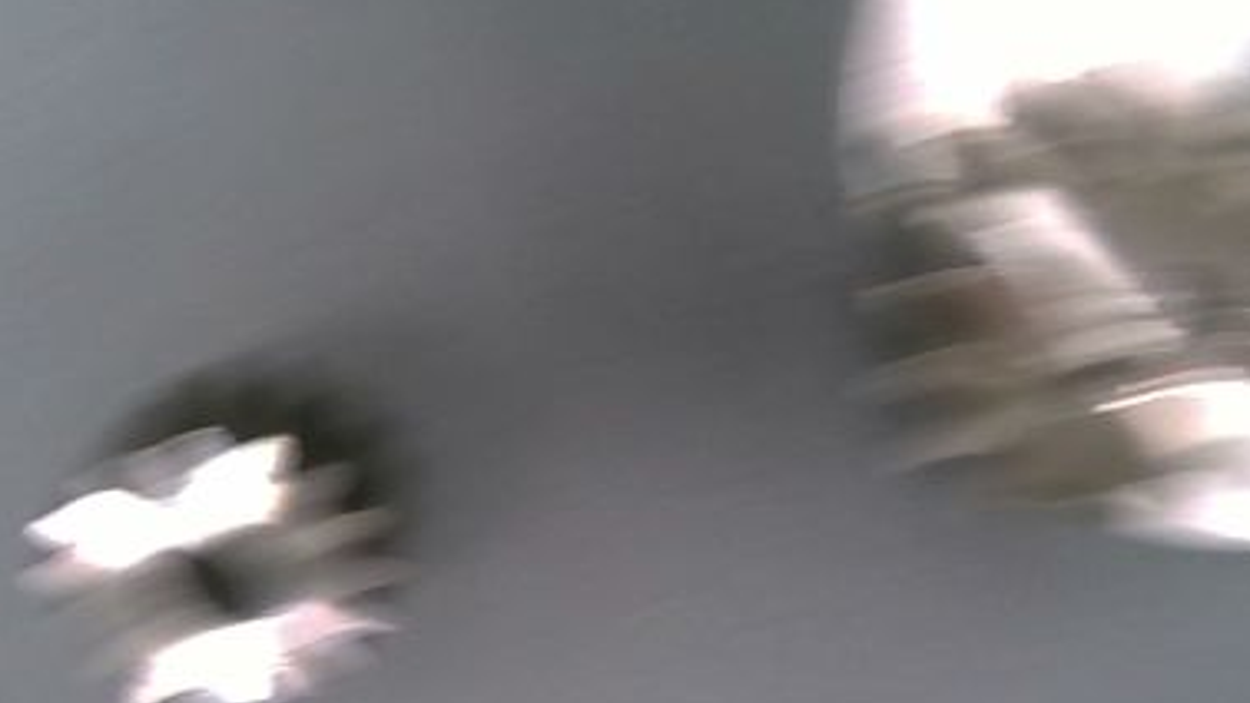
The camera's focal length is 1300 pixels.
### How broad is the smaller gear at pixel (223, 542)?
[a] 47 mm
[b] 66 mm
a

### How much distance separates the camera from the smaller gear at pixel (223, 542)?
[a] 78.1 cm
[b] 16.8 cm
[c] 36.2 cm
b

